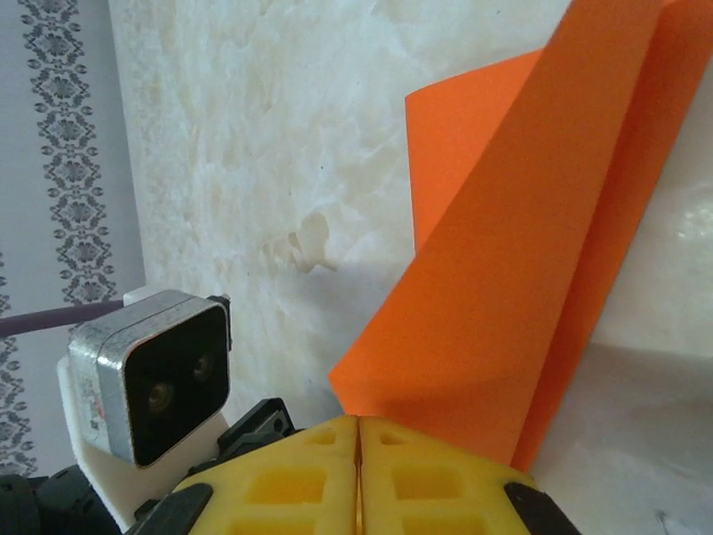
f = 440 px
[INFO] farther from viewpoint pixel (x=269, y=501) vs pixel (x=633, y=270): Pixel (x=633, y=270).
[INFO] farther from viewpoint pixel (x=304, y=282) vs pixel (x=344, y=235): Pixel (x=304, y=282).
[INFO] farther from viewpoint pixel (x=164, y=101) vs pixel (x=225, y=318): Pixel (x=164, y=101).
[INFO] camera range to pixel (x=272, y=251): 24.1 centimeters.
